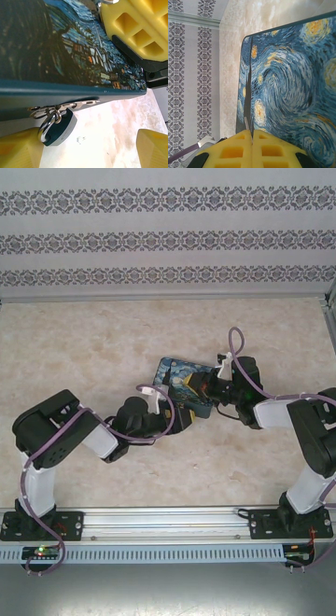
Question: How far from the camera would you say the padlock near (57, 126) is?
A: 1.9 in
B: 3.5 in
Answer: B

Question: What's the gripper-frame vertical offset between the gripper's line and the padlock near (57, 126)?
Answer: 0.4 in up

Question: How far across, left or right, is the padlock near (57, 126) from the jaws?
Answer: 0.8 in to the left

